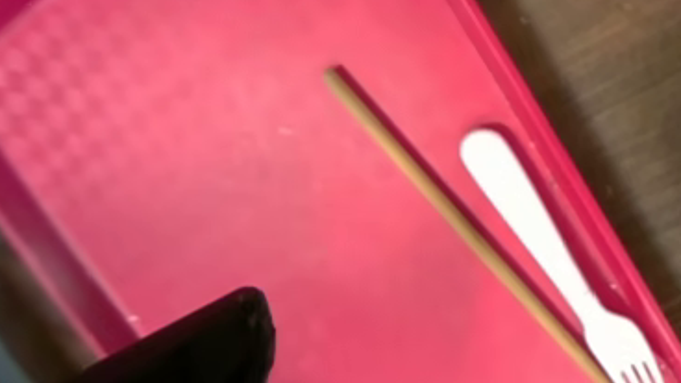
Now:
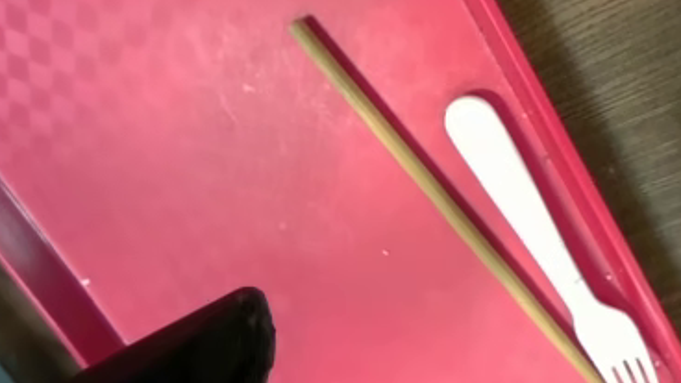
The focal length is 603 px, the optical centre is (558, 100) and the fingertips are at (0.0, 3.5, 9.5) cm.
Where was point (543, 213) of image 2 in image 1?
[551, 231]
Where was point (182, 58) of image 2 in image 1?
[225, 107]
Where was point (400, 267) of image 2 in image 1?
[422, 286]
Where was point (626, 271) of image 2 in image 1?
[628, 279]
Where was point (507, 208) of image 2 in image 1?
[519, 227]
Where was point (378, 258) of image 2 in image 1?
[402, 278]
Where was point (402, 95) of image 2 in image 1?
[422, 131]
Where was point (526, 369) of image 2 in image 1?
[541, 376]
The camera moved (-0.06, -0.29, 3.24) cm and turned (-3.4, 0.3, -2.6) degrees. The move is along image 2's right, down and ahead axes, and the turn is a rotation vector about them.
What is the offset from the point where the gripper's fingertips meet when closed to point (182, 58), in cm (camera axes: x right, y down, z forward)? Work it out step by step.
In image 1: (225, 107)
Lens distortion: small
Without the rotation = (225, 107) rotated by (3.4, -0.3, 2.6) degrees = (221, 56)
Disparity in x = 221 - 182 = 39 px
Pixels from centre = 221 - 558 = -337 px
Depth = (focal length * move right - pixels from centre * move ahead) / disparity = (603 * (-0.06) - (-337) * 3.24) / 39 = (-36.18 - (-1091.88)) / 39 = 1055.7 / 39 = 27.1 cm
Right of the camera ~ -17.1 cm
Down from the camera ~ -1.9 cm
From the fingertips = (right, down, depth) - fingertips = (-17.1, -1.9, 27.1) - (0.0, 3.5, 9.5) = (-17.1, -5.4, 17.6) cm
Between the fingers? no
